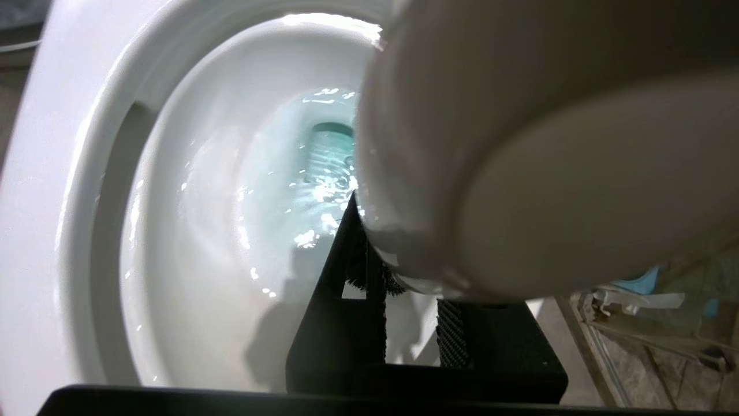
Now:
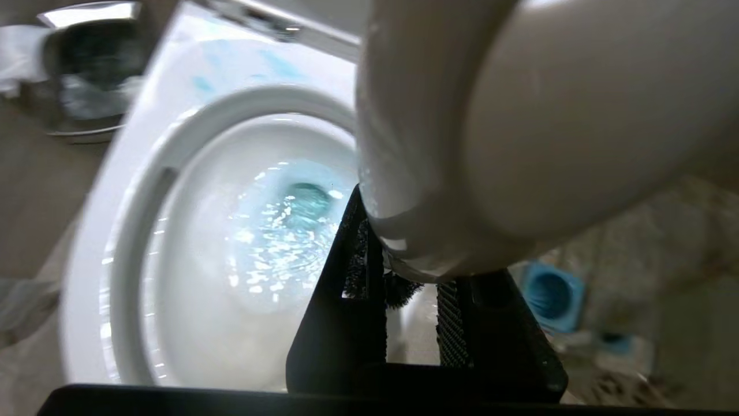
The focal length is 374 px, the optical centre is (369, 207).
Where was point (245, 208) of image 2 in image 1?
[254, 161]
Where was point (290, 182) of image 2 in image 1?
[311, 121]
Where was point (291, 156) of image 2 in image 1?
[317, 82]
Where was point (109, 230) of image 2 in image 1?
[49, 213]
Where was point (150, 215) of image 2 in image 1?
[117, 180]
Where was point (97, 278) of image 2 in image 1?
[40, 294]
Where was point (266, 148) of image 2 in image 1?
[280, 70]
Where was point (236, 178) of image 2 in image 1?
[240, 118]
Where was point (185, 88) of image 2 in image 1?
out of view
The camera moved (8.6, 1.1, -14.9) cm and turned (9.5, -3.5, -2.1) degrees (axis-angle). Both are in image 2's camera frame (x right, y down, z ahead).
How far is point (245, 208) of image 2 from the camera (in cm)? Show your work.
In image 1: (254, 161)
Lens distortion: small
With the camera's turn undone = (254, 161) rotated by (-9.5, 3.5, 2.1) degrees = (280, 220)
Parallax in x = 280 - 245 = 35 px
Pixels from centre = 280 - 369 = -89 px
Depth = (focal length × move right - pixels from centre × move ahead) / parallax = (374 × 8.6 - (-89) × (-14.9)) / 35 = (3216.4 - 1326.1) / 35 = 1890.3 / 35 = 54.0 cm
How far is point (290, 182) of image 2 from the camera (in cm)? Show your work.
In image 1: (311, 121)
Lens distortion: small
With the camera's turn undone = (311, 121) rotated by (-9.5, 3.5, 2.1) degrees = (337, 183)
Parallax in x = 337 - 290 = 47 px
Pixels from centre = 337 - 369 = -32 px
Depth = (focal length × move right - pixels from centre × move ahead) / parallax = (374 × 8.6 - (-32) × (-14.9)) / 47 = (3216.4 - 476.8) / 47 = 2739.6 / 47 = 58.3 cm
